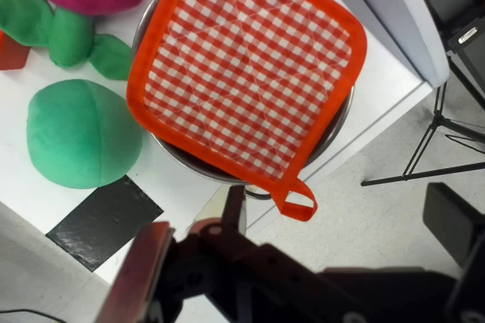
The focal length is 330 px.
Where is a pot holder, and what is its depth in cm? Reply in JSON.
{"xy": [255, 85], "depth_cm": 18.4}
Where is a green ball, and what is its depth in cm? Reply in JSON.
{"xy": [82, 135], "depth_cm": 18.6}
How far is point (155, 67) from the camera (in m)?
0.175
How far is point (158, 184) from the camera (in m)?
0.260
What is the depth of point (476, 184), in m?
1.300
